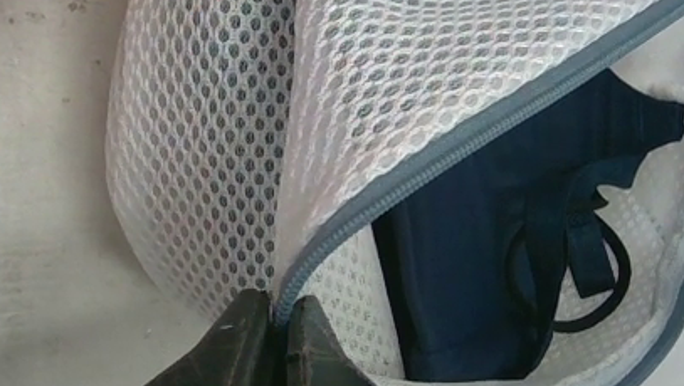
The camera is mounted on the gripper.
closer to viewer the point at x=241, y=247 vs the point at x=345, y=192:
the point at x=345, y=192
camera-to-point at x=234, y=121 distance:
7 in
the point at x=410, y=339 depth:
8 in
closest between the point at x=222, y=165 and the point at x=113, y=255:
the point at x=222, y=165
